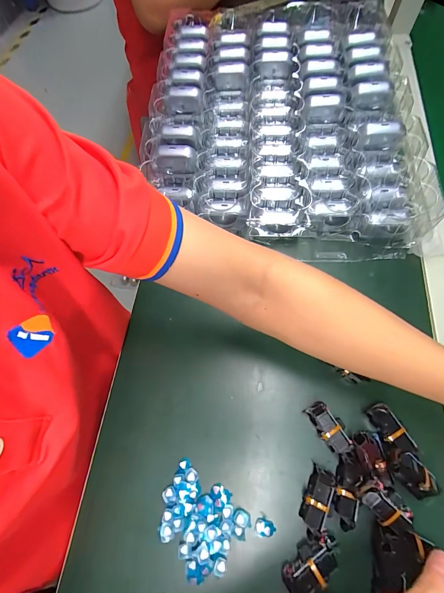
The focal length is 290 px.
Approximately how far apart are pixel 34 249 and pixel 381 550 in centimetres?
34.8

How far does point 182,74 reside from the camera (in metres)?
0.43

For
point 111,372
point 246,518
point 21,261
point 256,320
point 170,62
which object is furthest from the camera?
point 170,62

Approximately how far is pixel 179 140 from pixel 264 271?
270 mm

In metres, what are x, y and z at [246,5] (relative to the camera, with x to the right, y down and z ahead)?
(0.051, -0.601, 0.581)

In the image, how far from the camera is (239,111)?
427 millimetres

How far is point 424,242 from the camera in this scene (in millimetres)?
344

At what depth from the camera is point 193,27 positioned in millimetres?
467

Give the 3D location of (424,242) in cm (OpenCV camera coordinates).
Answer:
(24.6, -6.5, 34.4)

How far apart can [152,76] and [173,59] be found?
14.00 inches

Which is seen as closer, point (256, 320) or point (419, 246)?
point (256, 320)

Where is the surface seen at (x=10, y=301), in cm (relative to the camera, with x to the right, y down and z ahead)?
(-11.7, 0.3, 16.3)

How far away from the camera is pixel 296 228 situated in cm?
34.9

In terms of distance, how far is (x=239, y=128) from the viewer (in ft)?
1.38

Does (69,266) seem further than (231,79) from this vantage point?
No

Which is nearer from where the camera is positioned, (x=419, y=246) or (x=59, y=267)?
(x=59, y=267)

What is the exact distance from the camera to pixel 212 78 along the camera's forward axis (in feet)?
1.42

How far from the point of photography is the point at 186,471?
28.8cm

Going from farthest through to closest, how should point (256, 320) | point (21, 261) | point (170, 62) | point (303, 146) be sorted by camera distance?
1. point (170, 62)
2. point (303, 146)
3. point (256, 320)
4. point (21, 261)

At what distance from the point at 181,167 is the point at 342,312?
0.28m

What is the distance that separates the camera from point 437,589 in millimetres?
194

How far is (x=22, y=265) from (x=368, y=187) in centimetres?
36.8

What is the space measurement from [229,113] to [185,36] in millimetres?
174
